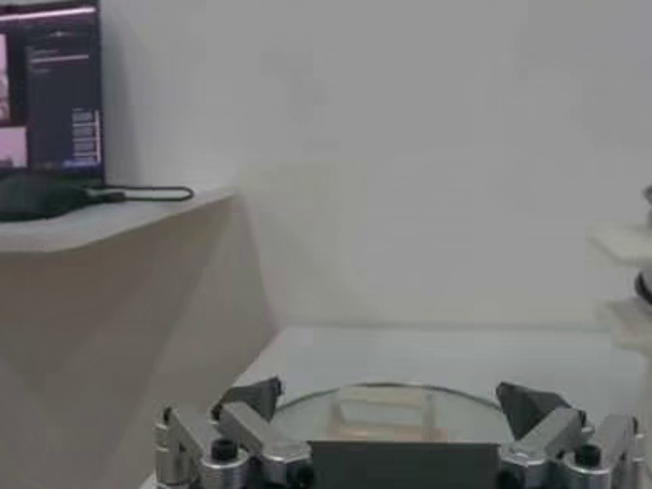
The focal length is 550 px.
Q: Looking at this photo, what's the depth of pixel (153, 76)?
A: 81.0 centimeters or so.
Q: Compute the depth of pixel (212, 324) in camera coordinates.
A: 85.7 centimeters, roughly.
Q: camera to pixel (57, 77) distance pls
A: It's about 80.6 centimeters away.
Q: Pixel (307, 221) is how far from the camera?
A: It's roughly 78.2 centimeters from the lens.
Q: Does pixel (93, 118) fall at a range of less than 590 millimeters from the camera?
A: No.
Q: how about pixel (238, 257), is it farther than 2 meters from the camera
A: No.
